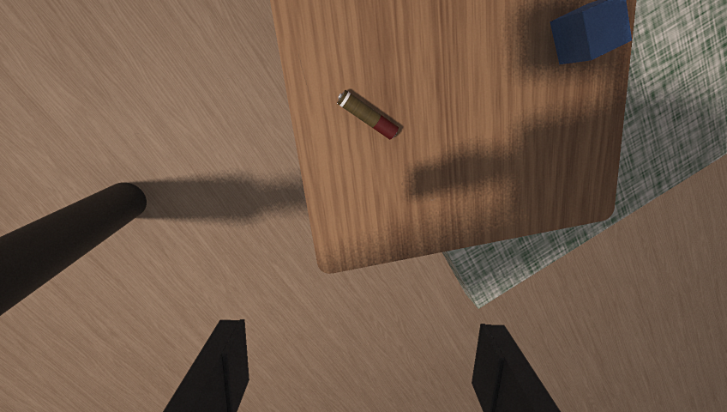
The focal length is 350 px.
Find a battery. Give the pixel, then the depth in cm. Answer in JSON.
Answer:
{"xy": [367, 114], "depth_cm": 23.0}

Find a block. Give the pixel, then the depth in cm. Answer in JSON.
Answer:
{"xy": [591, 31], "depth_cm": 22.0}

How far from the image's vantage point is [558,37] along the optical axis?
243 mm

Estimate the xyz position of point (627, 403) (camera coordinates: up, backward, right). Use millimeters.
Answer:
(-788, -1400, 1051)

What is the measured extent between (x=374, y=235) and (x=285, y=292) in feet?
2.625

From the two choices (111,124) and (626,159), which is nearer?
(626,159)

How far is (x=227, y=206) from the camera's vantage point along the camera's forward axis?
2.963 ft

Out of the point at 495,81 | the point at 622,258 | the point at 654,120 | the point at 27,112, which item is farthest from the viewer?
the point at 622,258

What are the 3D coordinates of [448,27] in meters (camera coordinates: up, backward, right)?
(0.119, -0.234, 0.057)

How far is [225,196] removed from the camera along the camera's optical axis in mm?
895

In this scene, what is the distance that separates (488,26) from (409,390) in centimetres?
120.3

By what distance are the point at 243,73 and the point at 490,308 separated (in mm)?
1001

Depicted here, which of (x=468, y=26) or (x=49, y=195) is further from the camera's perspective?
(x=49, y=195)

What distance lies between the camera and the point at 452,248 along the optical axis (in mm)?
283

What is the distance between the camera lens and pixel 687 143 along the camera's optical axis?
29.5cm

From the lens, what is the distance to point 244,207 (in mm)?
912

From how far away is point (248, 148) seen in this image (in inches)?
34.30

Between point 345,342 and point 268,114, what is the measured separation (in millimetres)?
704

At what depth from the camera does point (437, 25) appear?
0.232m
